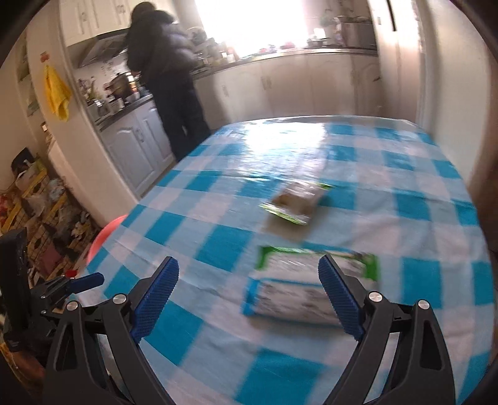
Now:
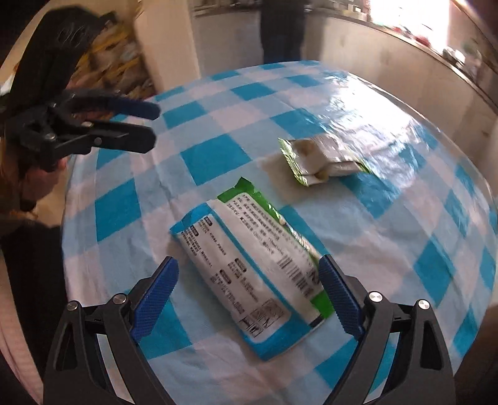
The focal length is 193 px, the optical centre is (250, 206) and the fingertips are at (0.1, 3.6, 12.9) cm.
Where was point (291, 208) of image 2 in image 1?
[307, 243]
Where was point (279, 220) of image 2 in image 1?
[310, 253]
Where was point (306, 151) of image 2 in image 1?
[285, 202]
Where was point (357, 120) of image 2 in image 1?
[293, 156]
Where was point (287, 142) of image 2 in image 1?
[268, 204]
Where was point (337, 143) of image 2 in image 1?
[300, 183]
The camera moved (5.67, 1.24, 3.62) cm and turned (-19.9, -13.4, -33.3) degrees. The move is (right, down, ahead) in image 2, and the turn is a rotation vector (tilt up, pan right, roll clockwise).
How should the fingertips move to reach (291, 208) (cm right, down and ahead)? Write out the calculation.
Same point in image 1: (307, 243)
Lens distortion: small
With the camera's turn undone = (307, 243) rotated by (19.9, 13.4, 33.3) degrees = (342, 219)
Parallax in x = 342 - 291 = 51 px
Pixels from centre = 342 - 250 = 92 px
Depth = (focal length × move right - pixels from centre × move ahead) / parallax = (193 × 5.67 - 92 × 3.62) / 51 = (1094.31 - 333.04) / 51 = 761.27 / 51 = 14.9 cm
Right of the camera = (x - centre x) × depth / focal length = (291 - 250) × 14.9 / 193 = 3.2 cm
Down from the camera = (y - centre y) × depth / focal length = (208 - 206) × 14.9 / 193 = 0.2 cm
Offset = (right, down, depth) - fingertips = (3.2, 0.2, 14.9) - (0.1, 3.6, 12.9) = (3.1, -3.4, 2.0) cm
Is that point where the fingertips would close? no
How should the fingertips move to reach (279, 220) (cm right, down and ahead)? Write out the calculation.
Same point in image 1: (310, 253)
Lens distortion: small
With the camera's turn undone = (310, 253) rotated by (19.9, 13.4, 33.3) degrees = (338, 229)
Parallax in x = 338 - 279 = 59 px
Pixels from centre = 338 - 250 = 88 px
Depth = (focal length × move right - pixels from centre × move ahead) / parallax = (193 × 5.67 - 88 × 3.62) / 59 = (1094.31 - 318.56) / 59 = 775.75 / 59 = 13.1 cm
Right of the camera = (x - centre x) × depth / focal length = (279 - 250) × 13.1 / 193 = 2.0 cm
Down from the camera = (y - centre y) × depth / focal length = (220 - 206) × 13.1 / 193 = 1.0 cm
Offset = (right, down, depth) - fingertips = (2.0, 1.0, 13.1) - (0.1, 3.6, 12.9) = (1.9, -2.6, 0.2) cm
Is that point where the fingertips would close? no
